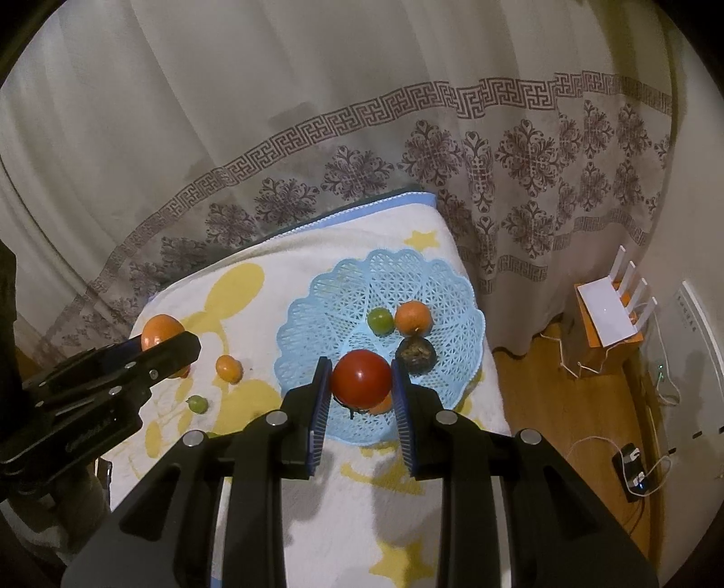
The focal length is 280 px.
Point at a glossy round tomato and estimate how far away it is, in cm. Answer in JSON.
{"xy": [361, 378], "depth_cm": 11.1}
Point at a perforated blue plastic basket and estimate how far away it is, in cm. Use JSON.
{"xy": [326, 308], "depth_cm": 33.7}
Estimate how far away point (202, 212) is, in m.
0.533
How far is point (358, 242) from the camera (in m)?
0.418
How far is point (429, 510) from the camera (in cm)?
18.5
